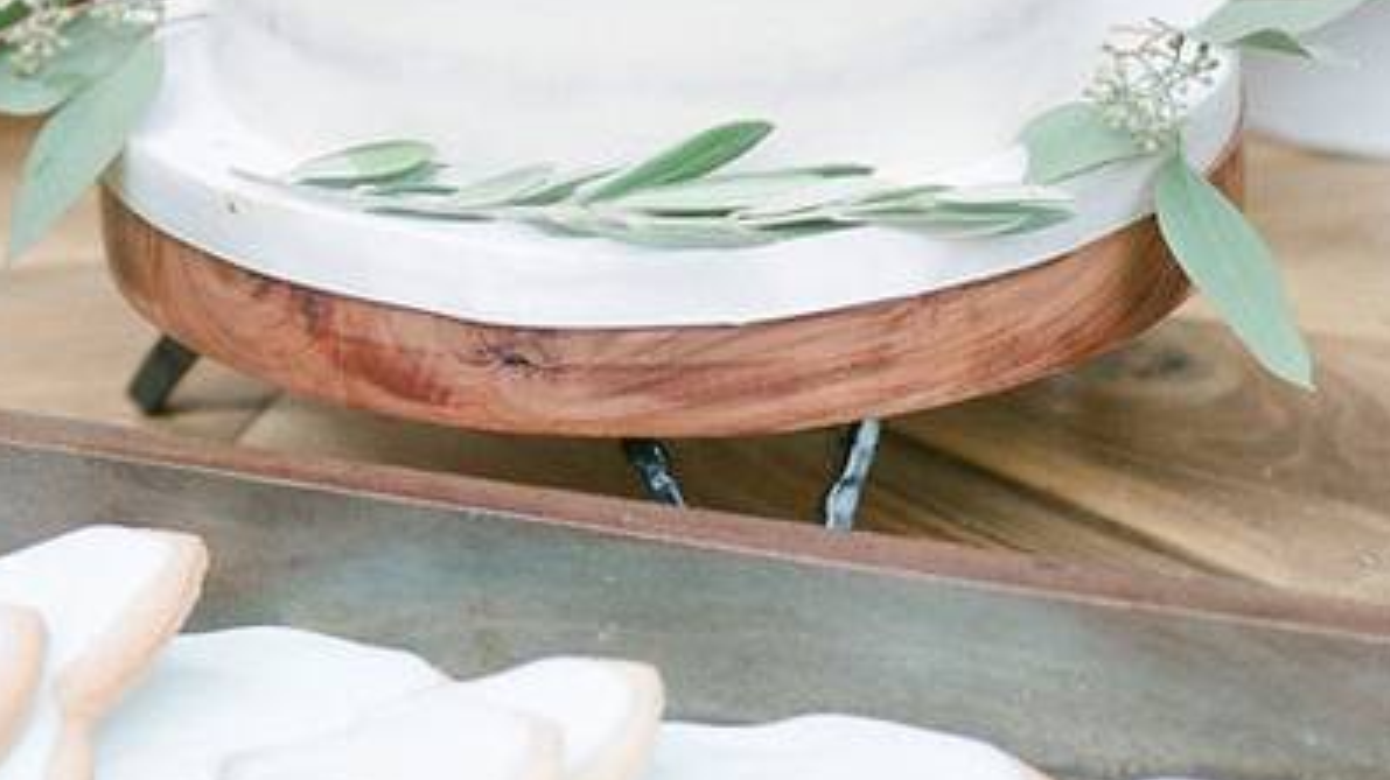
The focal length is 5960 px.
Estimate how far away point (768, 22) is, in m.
1.337
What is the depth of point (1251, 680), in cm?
123.8
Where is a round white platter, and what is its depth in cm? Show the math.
Pixel: (607, 278)
Edges: (124, 204), (1227, 141)
Apparent size = sqrt((1227 - 124)^2 + (204 - 141)^2) = 1105 px
Real size: about 25.2 cm
Distance = focal length * real size / apparent size = 5960 * 25.2 / 1105 = 135.9 cm
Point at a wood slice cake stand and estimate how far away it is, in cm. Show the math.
Pixel: (649, 362)
Edges: (145, 362), (1185, 288)
Apparent size = sqrt((1185 - 145)^2 + (362 - 288)^2) = 1043 px
Real size: about 23.8 cm
Distance = focal length * real size / apparent size = 5960 * 23.8 / 1043 = 136.0 cm
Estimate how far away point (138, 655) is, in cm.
126.3
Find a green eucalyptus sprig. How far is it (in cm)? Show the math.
Pixel: (670, 194)
Edges: (278, 180), (1069, 208)
Apparent size = sqrt((1069 - 278)^2 + (208 - 180)^2) = 791 px
Real size: about 17.8 cm
Distance = focal length * real size / apparent size = 5960 * 17.8 / 791 = 134.1 cm
